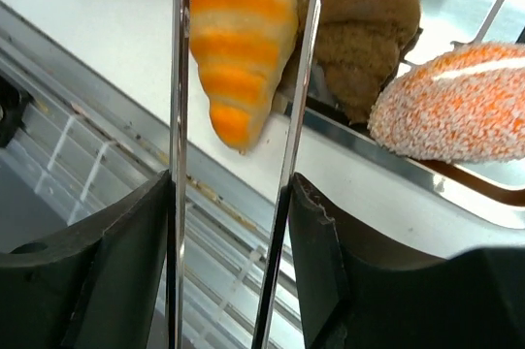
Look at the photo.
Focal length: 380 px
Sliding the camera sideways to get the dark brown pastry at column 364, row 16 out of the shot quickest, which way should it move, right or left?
left
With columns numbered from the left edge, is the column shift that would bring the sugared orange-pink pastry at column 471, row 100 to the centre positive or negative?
negative
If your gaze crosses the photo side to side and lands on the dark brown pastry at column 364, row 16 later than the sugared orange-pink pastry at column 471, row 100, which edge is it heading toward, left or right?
left
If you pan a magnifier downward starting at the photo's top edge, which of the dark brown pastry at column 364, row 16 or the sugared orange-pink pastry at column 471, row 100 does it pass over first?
the dark brown pastry
